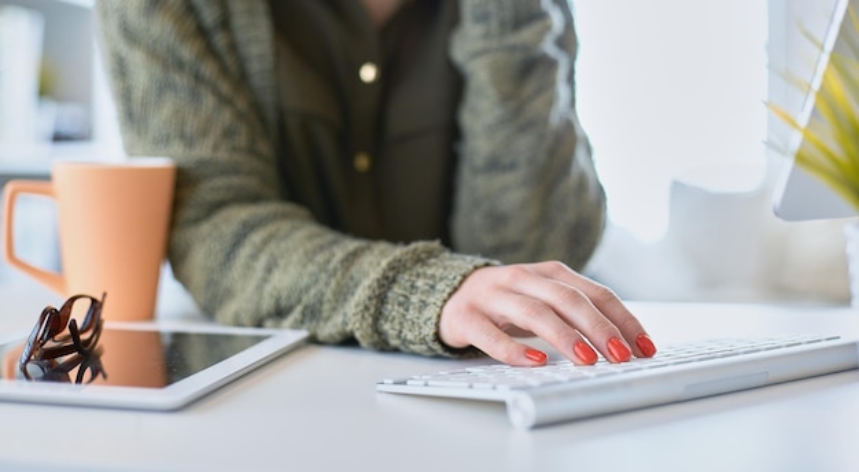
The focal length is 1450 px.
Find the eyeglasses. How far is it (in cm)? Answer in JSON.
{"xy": [65, 345], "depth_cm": 102.2}
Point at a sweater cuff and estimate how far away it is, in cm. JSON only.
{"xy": [426, 303], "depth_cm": 109.1}
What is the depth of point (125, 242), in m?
1.286
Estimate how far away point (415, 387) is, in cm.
93.4
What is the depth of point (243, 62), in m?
1.428
